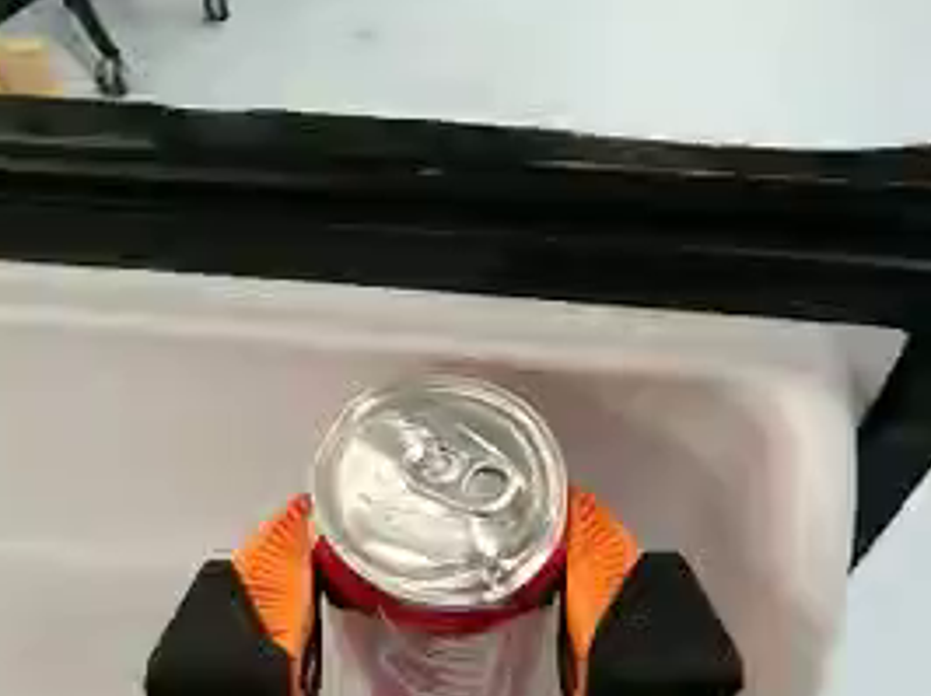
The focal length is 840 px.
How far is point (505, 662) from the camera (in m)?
0.181
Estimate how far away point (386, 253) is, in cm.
19.1
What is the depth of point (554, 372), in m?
0.211
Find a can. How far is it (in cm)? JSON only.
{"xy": [442, 484], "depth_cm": 17.7}
